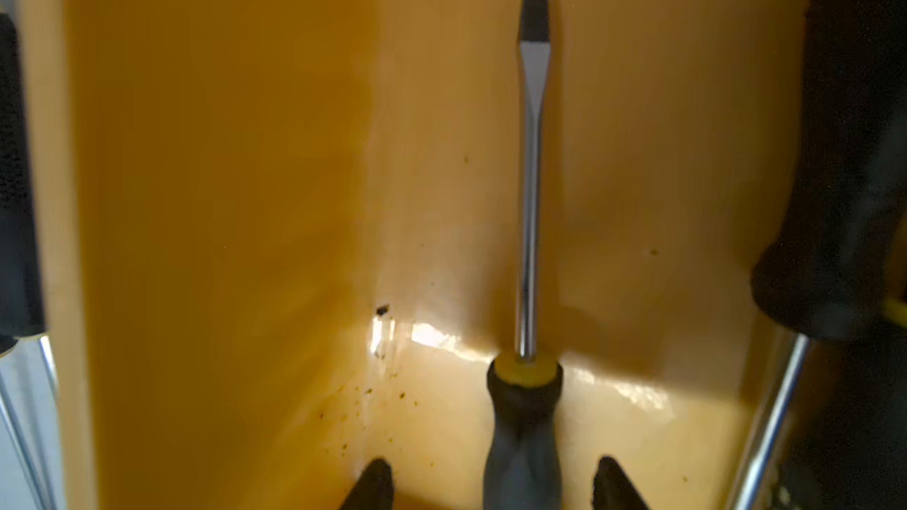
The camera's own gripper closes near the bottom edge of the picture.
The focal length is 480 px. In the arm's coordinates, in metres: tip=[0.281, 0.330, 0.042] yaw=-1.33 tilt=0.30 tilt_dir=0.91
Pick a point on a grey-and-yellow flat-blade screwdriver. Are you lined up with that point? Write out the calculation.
Grey-and-yellow flat-blade screwdriver: at (529, 231)
Where the gripper would land: (497, 443)
Error right in the image ≈ 0.005 m
Error up in the image ≈ 0.042 m
Image right, in the arm's axes = (cos(yaw), sin(yaw)) = (cos(-1.33), sin(-1.33)) = (0.238, -0.971)
Image up, in the arm's axes = (-sin(yaw), cos(yaw)) = (0.971, 0.238)
Move = error right · image right + error up · image up = 0.005 · (0.238, -0.971) + 0.042 · (0.971, 0.238) = (0.042, 0.005) m
Target = tip + move = (0.281, 0.330) + (0.042, 0.005) = (0.323, 0.335) m
Distance to move = √(0.042² + 0.005²) = 0.042 m
Lined up (within 0.02 m)? 0.042 ≥ 0.02, so no
